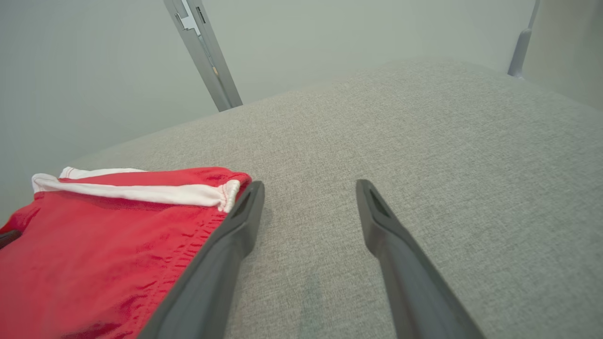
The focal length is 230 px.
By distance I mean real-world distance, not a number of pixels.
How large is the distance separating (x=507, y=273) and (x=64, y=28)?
0.834 m

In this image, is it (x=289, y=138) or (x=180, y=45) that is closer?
(x=289, y=138)

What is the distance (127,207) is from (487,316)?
0.267 m

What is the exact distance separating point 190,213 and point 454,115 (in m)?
0.267

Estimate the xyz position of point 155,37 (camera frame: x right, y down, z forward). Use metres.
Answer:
(-0.349, -0.313, 0.543)

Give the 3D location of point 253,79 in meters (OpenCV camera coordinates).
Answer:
(-0.133, -0.250, 0.651)

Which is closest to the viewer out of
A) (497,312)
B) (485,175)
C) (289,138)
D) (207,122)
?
(497,312)

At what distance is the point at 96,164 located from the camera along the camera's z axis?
1.081 feet

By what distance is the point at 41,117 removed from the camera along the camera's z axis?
0.580 meters

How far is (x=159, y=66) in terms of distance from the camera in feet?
1.901

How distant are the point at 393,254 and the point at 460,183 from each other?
0.461 feet

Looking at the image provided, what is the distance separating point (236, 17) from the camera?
1.825 feet

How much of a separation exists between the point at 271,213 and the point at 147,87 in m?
0.614

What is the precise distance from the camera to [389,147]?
22.1cm

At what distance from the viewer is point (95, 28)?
505 mm

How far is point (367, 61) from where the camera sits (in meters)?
0.688

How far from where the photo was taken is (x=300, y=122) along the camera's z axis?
28.7cm

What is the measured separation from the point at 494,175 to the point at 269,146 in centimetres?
20.4

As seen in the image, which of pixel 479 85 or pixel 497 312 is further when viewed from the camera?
pixel 479 85

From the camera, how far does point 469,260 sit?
0.452 feet

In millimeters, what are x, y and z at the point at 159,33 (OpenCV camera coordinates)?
(-336, -322, 540)

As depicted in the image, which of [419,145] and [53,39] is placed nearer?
[419,145]

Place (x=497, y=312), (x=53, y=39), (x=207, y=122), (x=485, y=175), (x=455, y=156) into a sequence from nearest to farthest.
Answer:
(x=497, y=312) < (x=485, y=175) < (x=455, y=156) < (x=207, y=122) < (x=53, y=39)
